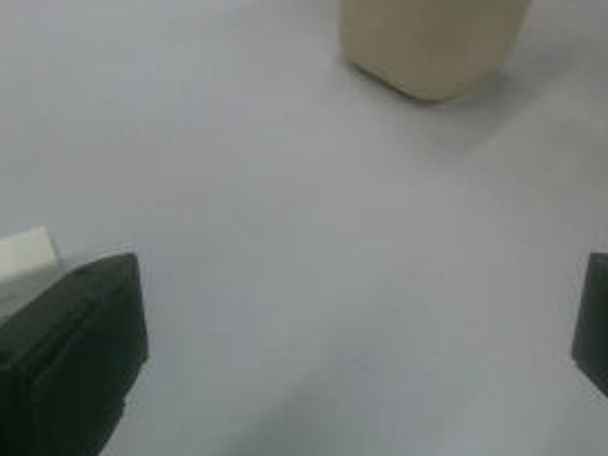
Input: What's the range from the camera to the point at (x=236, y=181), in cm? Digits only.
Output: 21.8
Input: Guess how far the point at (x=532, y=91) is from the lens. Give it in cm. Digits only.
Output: 28.1
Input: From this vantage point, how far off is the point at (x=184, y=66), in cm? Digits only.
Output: 27.7
